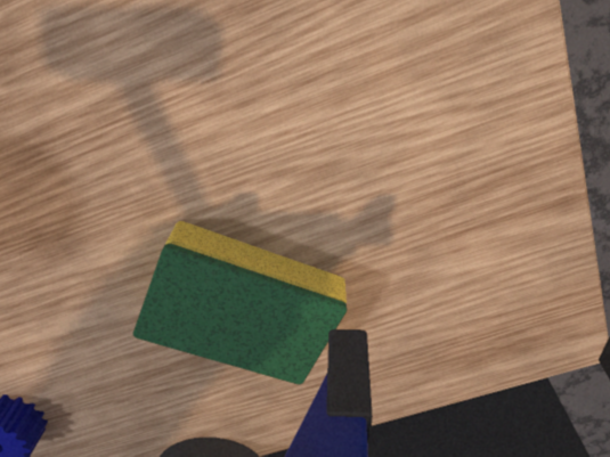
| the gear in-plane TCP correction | 26.9 centimetres left, 20.5 centimetres down |
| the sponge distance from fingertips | 16.9 centimetres |
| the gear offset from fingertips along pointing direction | 10.1 centimetres |
